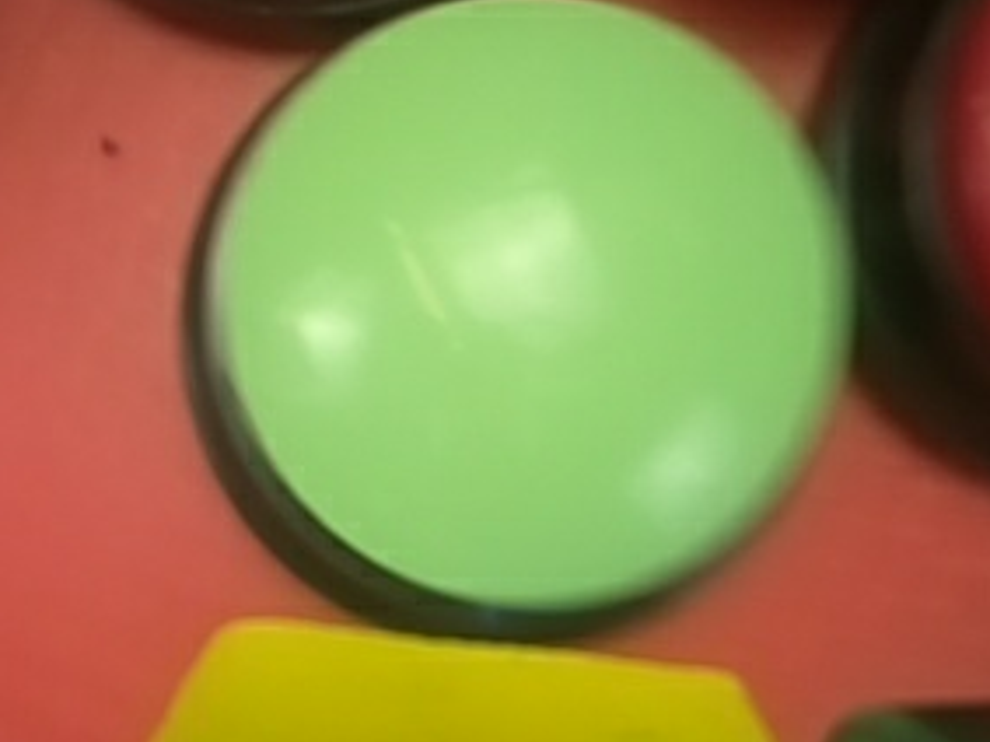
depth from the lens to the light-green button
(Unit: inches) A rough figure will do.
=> Around 5 inches
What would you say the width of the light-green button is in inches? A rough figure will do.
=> Around 3 inches
